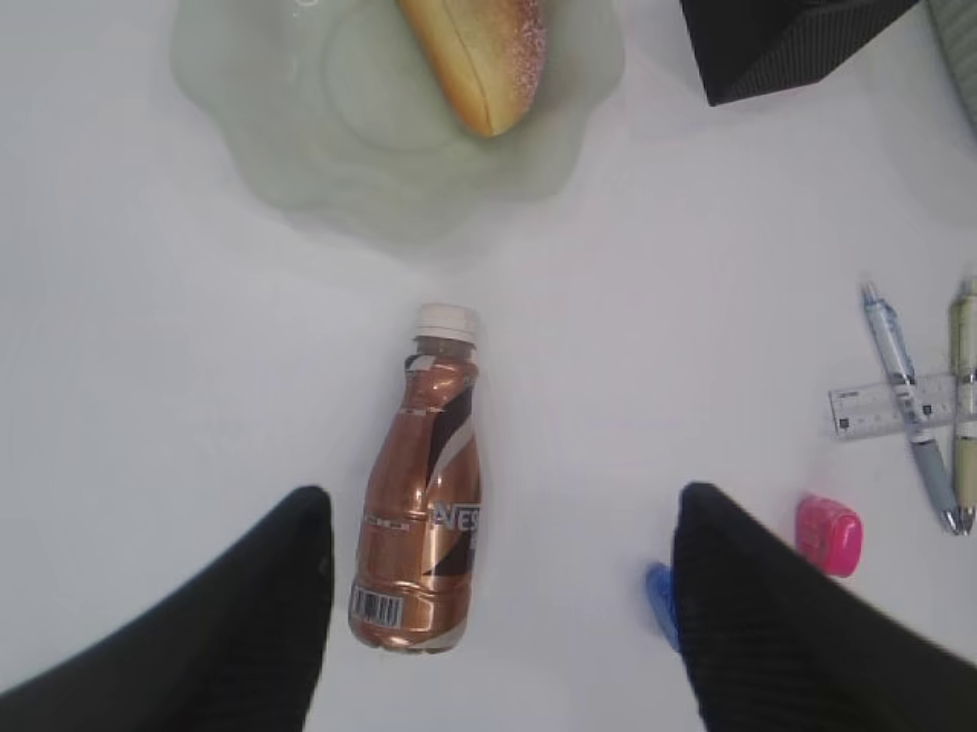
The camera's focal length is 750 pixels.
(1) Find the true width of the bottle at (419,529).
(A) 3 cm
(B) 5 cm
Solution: B
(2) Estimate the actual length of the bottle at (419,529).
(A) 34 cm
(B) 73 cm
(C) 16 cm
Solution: C
